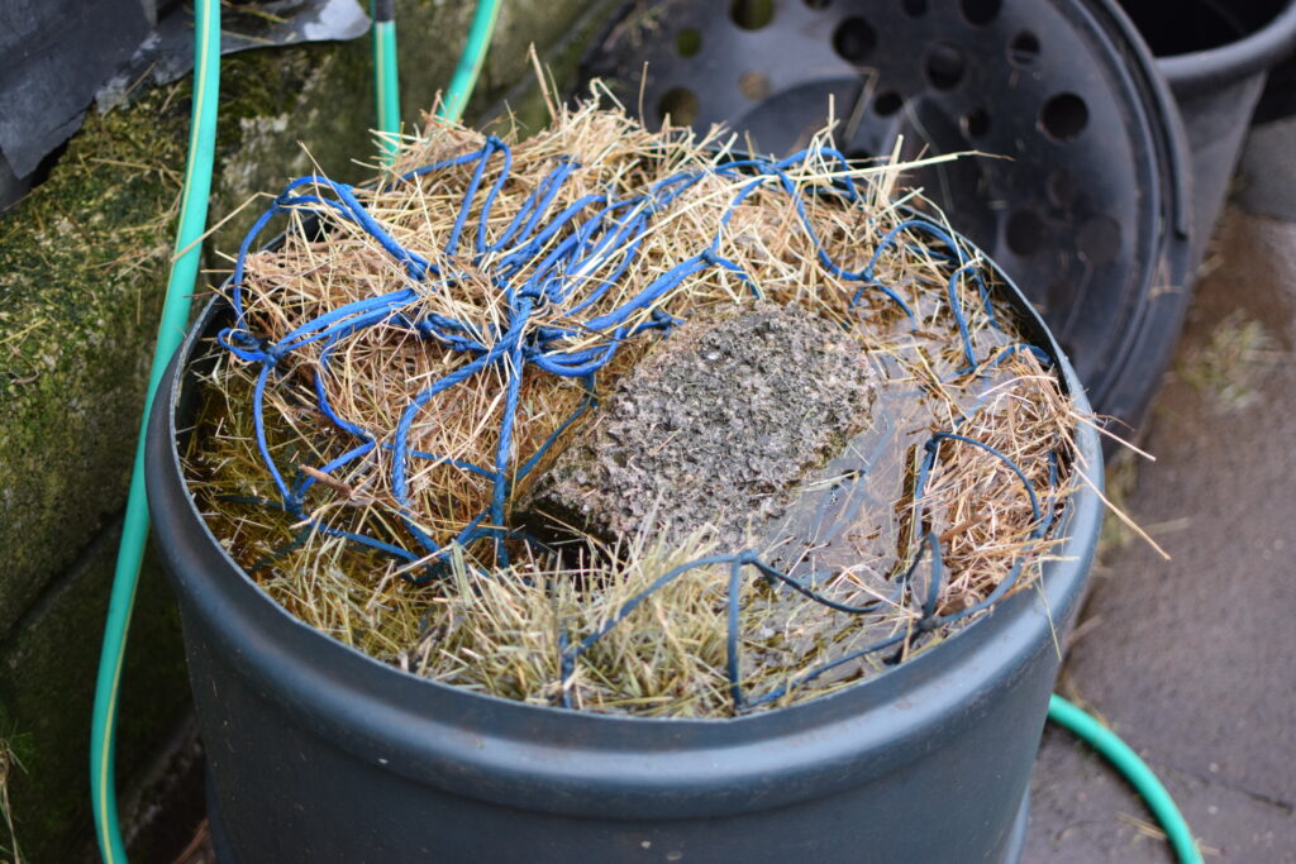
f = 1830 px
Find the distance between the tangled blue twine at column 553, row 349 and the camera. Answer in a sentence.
The tangled blue twine at column 553, row 349 appears at a camera distance of 112.6 cm.
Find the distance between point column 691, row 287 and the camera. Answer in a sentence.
Point column 691, row 287 appears at a camera distance of 118.3 cm.
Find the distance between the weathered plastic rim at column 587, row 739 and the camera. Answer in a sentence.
The weathered plastic rim at column 587, row 739 appears at a camera distance of 92.6 cm.
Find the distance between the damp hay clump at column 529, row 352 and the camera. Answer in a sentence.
The damp hay clump at column 529, row 352 appears at a camera distance of 110.9 cm.
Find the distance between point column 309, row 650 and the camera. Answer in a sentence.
Point column 309, row 650 appears at a camera distance of 95.6 cm.
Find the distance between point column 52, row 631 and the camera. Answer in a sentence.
Point column 52, row 631 appears at a camera distance of 132.8 cm.
